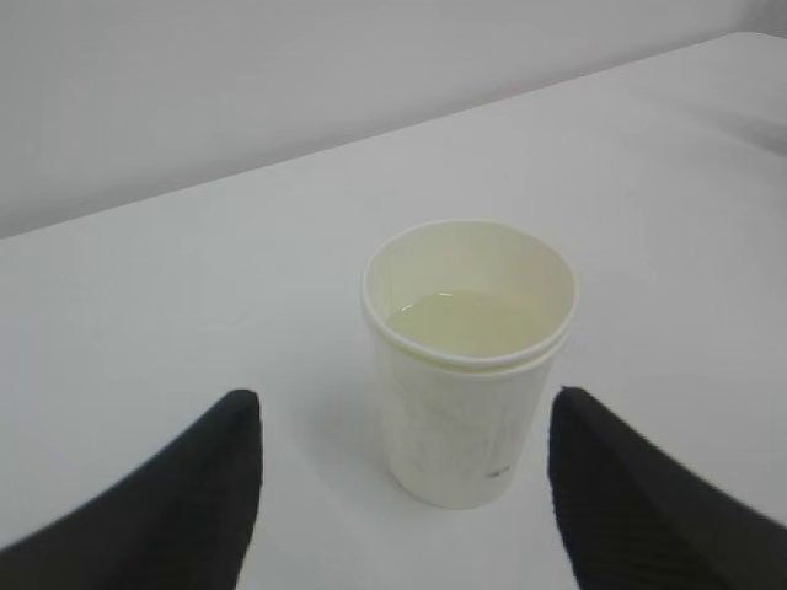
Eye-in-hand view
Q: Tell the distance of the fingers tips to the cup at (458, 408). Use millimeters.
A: 69
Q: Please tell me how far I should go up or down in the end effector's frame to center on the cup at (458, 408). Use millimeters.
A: down by 33
